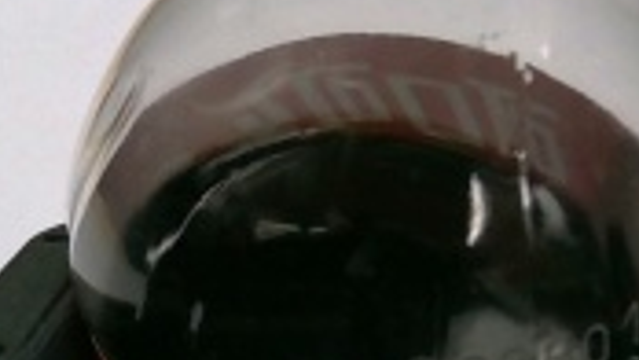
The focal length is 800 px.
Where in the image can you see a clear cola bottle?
(405,321)

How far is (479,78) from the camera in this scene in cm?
6.7

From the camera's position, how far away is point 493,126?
0.067 m

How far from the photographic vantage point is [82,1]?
26.0cm

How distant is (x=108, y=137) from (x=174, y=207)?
0.50 inches

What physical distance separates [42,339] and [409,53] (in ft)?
0.148

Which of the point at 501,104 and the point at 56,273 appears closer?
the point at 501,104

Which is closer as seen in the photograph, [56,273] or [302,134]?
[302,134]

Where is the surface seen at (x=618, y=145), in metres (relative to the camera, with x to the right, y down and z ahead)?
(0.026, -0.003, 0.069)

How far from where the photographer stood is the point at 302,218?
67 mm

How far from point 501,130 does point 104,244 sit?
0.039 metres

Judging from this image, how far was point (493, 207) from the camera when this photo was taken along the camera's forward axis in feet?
0.216

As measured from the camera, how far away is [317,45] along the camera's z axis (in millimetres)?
69

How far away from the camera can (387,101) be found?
0.067 metres

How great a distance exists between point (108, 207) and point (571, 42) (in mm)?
44

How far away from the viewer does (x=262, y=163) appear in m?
0.069

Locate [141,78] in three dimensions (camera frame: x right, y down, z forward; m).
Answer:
(-0.017, -0.010, 0.078)
